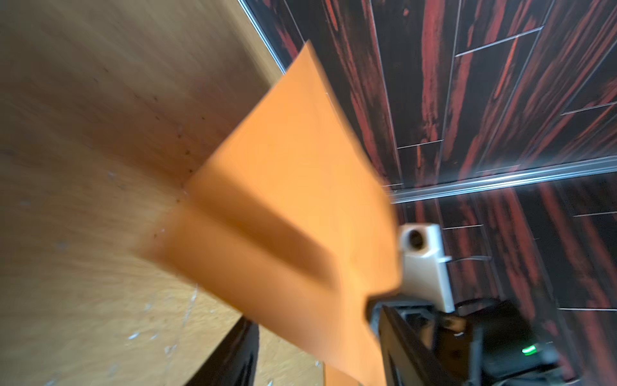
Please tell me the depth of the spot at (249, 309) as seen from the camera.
about 135 mm

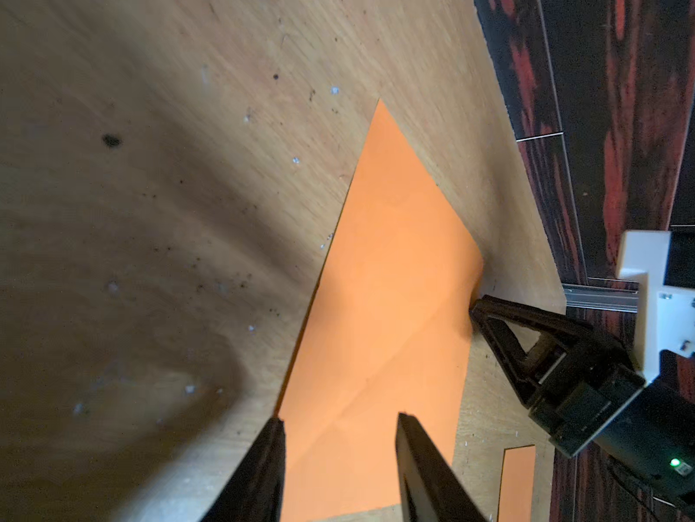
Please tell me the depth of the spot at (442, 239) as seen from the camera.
about 222 mm

